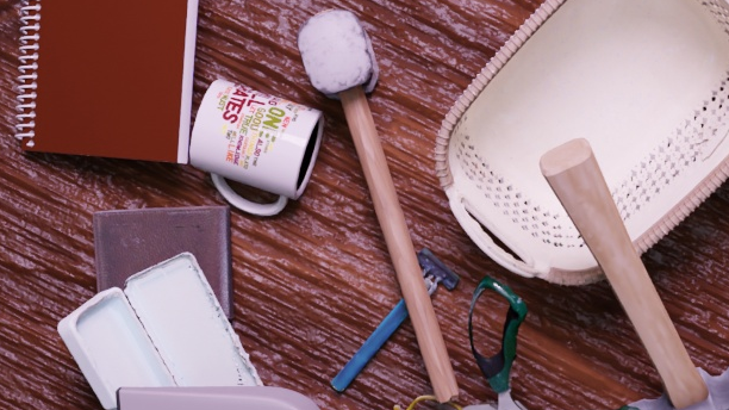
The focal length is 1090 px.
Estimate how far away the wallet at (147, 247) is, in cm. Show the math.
Endpoints: (95, 262), (231, 262)
Actual span ≈ 11.7 cm
Span in the image = 231 - 95 = 136 px
Distance from the camera = focal length · actual span / span in the image = 1090 · 11.7 / 136 = 93.8 cm
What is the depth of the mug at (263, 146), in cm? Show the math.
Endpoints: (191, 128), (313, 169)
Actual span ≈ 10.7 cm
Span in the image = √((313 - 191)² + (169 - 128)²) = 129 px
Distance from the camera = focal length · actual span / span in the image = 1090 · 10.7 / 129 = 90.4 cm
